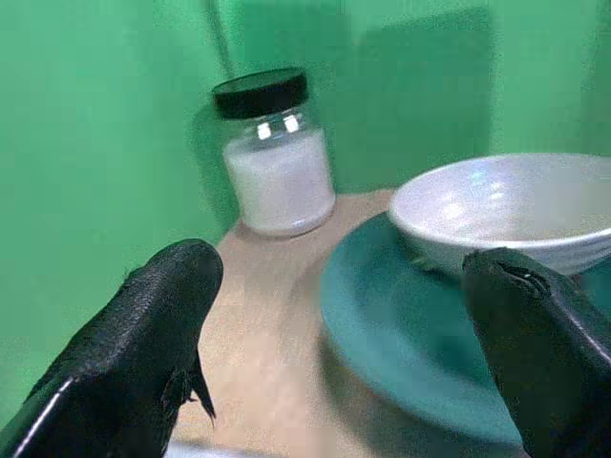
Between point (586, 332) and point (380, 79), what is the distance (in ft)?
1.204

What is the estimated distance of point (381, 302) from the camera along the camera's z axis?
27.5 centimetres

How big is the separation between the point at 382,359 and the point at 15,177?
244 millimetres

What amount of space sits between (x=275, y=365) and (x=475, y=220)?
0.188m

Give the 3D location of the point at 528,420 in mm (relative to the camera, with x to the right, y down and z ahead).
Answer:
(41, 36, 73)

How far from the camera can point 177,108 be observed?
0.356 meters

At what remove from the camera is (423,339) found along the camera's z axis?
24.6cm

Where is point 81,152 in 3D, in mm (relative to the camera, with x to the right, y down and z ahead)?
(-160, -55, 273)

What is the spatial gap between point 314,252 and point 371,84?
0.587 feet

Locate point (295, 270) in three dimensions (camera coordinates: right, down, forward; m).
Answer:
(-0.012, 0.036, 0.346)

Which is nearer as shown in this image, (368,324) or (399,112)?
(368,324)

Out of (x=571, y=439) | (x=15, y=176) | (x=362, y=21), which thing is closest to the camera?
(x=571, y=439)

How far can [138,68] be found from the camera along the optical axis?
1.044ft

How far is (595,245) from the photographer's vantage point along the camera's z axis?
0.647 feet

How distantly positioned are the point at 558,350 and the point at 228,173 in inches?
13.86

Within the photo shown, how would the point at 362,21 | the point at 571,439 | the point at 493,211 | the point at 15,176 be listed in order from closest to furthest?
the point at 571,439 → the point at 15,176 → the point at 493,211 → the point at 362,21

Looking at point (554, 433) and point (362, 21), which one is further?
point (362, 21)

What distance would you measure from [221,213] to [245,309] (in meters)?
0.133

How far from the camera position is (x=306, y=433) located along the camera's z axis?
0.216 meters

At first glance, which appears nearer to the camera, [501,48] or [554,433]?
[554,433]

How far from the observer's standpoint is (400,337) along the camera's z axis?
0.248 metres

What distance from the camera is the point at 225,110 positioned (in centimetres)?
34.3

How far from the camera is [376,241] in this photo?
31.5 cm
